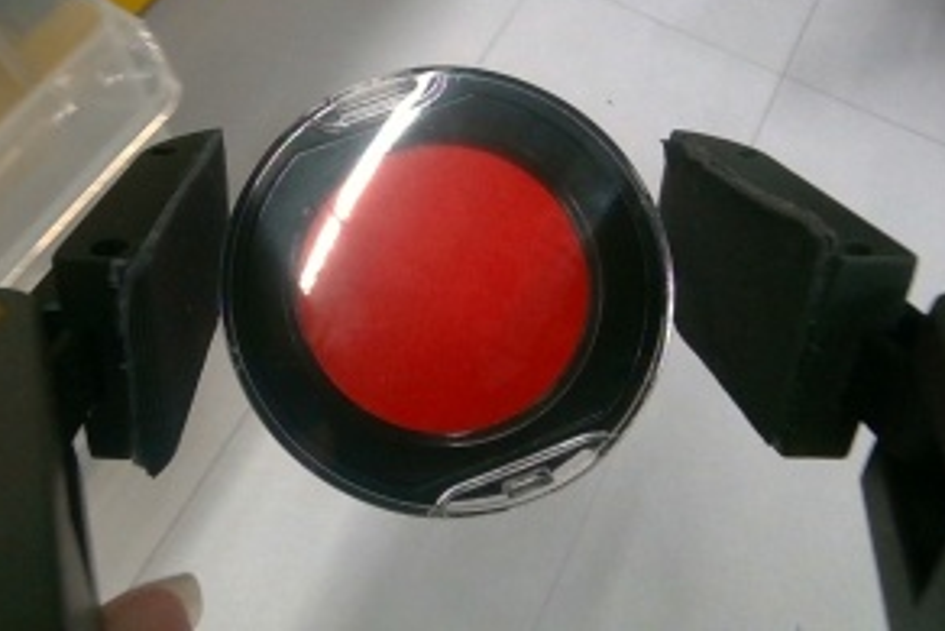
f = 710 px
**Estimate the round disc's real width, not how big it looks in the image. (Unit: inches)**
Around 1.4 inches

